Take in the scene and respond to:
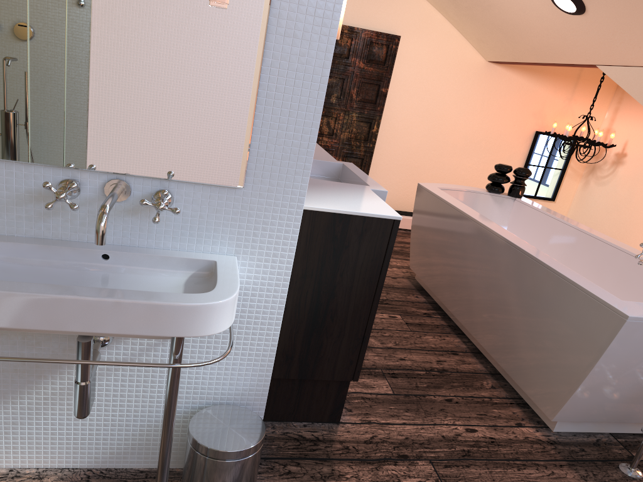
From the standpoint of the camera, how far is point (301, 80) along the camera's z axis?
4.45ft

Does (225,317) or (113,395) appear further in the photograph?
(113,395)

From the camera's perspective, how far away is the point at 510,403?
8.26 ft

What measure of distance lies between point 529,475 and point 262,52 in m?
1.74

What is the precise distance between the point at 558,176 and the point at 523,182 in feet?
6.33

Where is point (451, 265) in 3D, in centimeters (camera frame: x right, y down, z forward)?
(74, 1, 317)

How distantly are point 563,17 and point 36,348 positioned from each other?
330 centimetres

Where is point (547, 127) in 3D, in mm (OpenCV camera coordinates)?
(2125, -1283, 5239)

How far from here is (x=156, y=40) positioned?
4.11ft

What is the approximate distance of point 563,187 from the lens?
217 inches

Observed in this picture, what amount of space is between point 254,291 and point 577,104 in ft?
15.5

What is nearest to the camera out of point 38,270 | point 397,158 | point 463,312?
point 38,270

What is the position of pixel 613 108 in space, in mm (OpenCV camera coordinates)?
(2732, -1453, 5213)

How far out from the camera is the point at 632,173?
488 centimetres

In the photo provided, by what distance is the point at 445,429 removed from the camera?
224cm

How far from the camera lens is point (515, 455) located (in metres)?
2.16

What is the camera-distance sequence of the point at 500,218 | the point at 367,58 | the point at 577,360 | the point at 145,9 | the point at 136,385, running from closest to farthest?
the point at 145,9, the point at 136,385, the point at 577,360, the point at 500,218, the point at 367,58

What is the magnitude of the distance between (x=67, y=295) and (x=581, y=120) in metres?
5.30

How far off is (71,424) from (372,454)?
3.35 ft

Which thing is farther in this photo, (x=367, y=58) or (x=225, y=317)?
(x=367, y=58)

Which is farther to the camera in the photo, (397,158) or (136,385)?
(397,158)

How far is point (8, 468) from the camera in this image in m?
1.68

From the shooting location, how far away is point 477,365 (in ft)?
9.22
